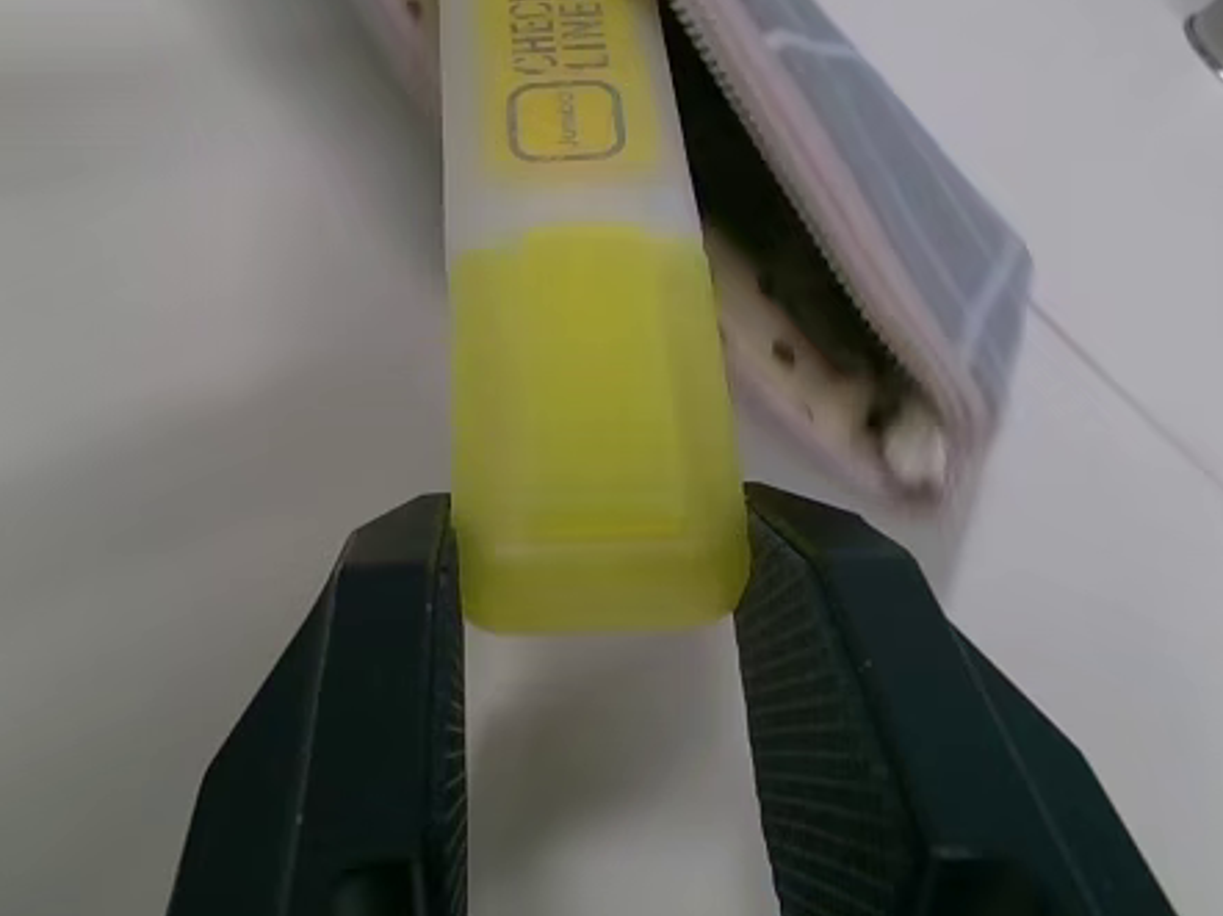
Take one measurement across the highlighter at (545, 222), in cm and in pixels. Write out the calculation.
True size ~ 2.5 cm
Edge pixels: (445, 229), (696, 212)
Apparent size = sqrt((696 - 445)**2 + (229 - 212)**2) = 252 px
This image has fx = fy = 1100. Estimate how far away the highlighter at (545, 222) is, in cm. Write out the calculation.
Distance = focal length * true size / apparent size = 1100 * 2.5 / 252 = 10.9 cm
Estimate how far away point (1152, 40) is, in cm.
40.7
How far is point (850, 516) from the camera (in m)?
0.085
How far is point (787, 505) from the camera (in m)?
0.089
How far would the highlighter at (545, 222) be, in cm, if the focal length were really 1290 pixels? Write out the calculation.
Distance = focal length * true size / apparent size = 1290 * 2.5 / 252 = 12.8 cm
